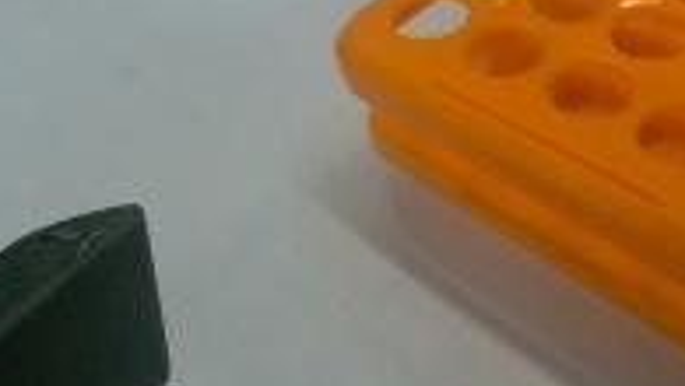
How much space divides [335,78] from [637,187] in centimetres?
13.4

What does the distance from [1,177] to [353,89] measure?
4.93 inches

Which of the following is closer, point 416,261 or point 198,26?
point 416,261

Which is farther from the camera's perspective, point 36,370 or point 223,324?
point 223,324

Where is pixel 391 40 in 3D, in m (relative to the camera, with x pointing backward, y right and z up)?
(-0.173, 0.012, 0.034)

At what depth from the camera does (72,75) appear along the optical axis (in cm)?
27.7

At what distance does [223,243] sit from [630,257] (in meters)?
0.111

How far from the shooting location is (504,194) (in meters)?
0.165

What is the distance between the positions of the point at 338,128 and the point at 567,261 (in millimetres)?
92

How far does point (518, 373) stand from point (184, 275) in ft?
0.299

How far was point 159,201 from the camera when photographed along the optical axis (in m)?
0.227

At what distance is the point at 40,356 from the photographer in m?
0.073

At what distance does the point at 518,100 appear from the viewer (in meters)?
0.152

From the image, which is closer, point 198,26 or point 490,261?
point 490,261

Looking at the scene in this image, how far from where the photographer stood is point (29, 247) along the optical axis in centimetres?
8.3

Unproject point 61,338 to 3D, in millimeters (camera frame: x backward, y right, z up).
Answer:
(-75, -25, -14)

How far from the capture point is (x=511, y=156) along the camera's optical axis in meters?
0.147

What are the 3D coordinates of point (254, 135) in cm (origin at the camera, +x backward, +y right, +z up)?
(-23.8, -2.5, 1.7)

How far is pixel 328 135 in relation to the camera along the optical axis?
0.758 feet

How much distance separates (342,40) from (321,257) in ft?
0.184

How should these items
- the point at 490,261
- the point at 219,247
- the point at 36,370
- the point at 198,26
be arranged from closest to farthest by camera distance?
the point at 36,370 → the point at 490,261 → the point at 219,247 → the point at 198,26

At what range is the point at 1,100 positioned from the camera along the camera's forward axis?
276 mm

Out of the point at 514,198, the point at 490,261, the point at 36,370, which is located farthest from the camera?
the point at 490,261
